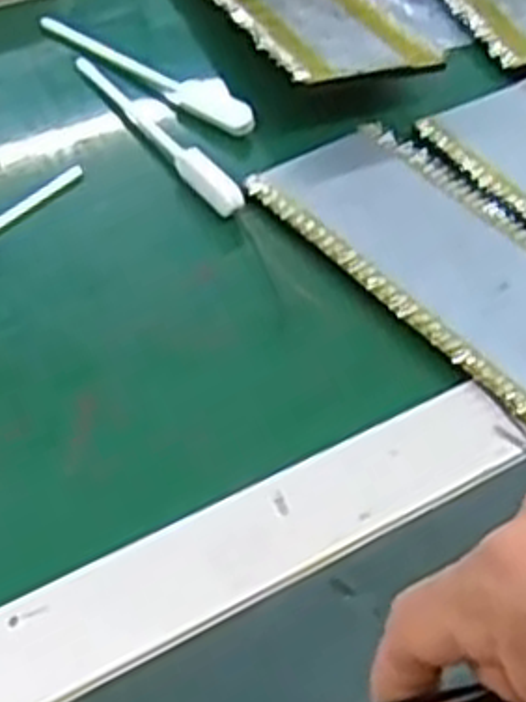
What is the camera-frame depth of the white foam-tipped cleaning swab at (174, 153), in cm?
60.0
